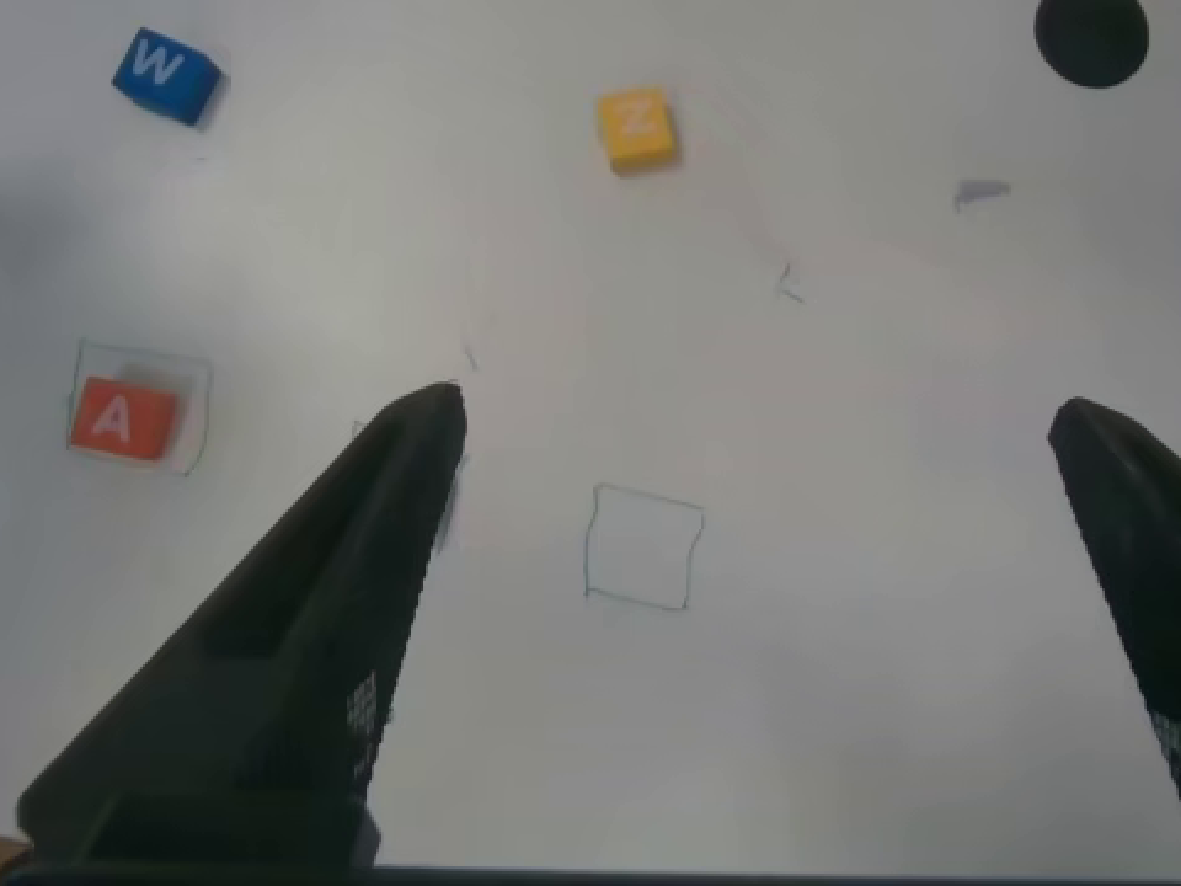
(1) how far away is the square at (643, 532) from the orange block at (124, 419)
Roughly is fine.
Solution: Approx. 22 cm
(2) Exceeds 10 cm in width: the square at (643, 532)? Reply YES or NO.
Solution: NO
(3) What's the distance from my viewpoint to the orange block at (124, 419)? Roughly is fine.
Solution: Approx. 33 cm
